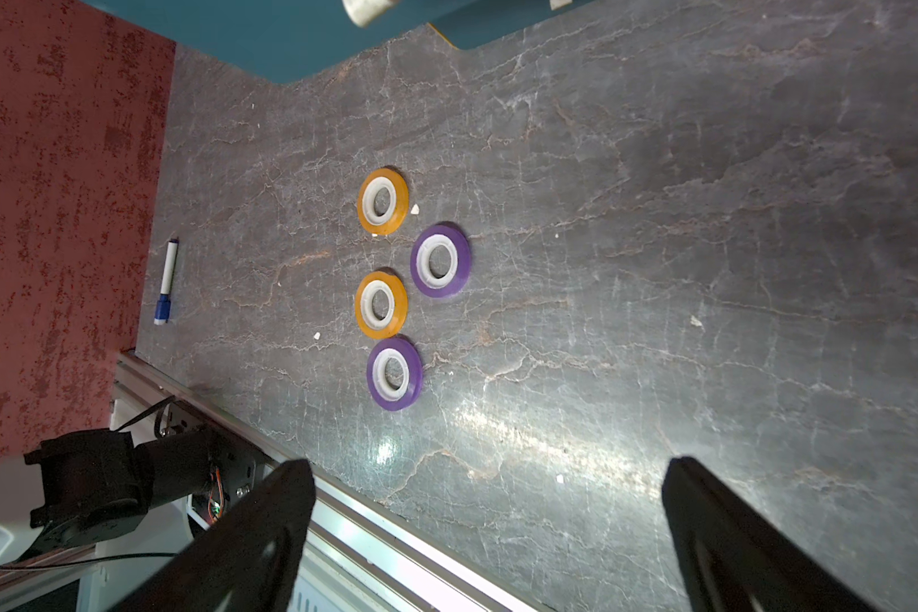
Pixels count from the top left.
sideways alignment to the purple roll located at (445, 236) (mm; positive means right)	-30
approach-axis distance from fingertips to the purple roll located at (445, 236) (mm)	213
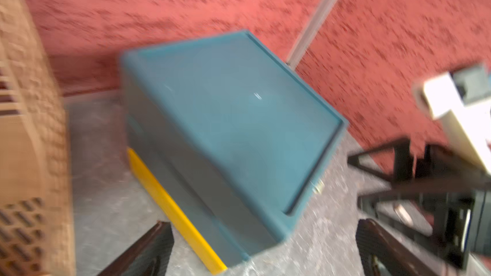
sideways alignment to the yellow strip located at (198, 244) (mm; use signs: + is right)	-88
approach-axis distance from fingertips to the yellow strip (mm)	99
